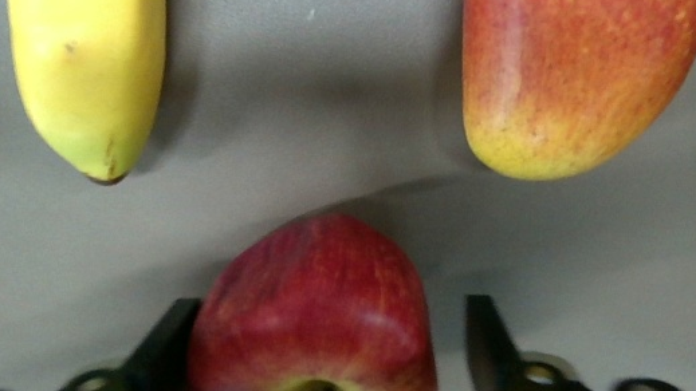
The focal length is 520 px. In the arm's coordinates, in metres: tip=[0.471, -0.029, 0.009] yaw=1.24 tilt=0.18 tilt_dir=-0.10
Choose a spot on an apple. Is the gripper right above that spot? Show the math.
Apple: at (315, 328)
Spot straight below the gripper: (336, 314)
Error right in the picture: about -0.002 m
Error up in the picture: about 0.022 m, ignoring height (the point only appears below the landing spot because of the viewpoint)
Picture right, in the arm's axes = (cos(yaw), sin(yaw)) = (cos(1.24), sin(1.24)) = (0.325, 0.946)
Picture up, in the arm's axes = (-sin(yaw), cos(yaw)) = (-0.946, 0.325)
Move = error right * picture right + error up * picture up = -0.002 * (0.325, 0.946) + 0.022 * (-0.946, 0.325) = (-0.021, 0.005) m
New position = tip + move = (0.471, -0.029) + (-0.021, 0.005) = (0.450, -0.024) m
Length of the move = sqrt((-0.021)^2 + 0.005^2) = 0.022 m
Lined up (within 0.02 m)? 0.022 >= 0.02, so no
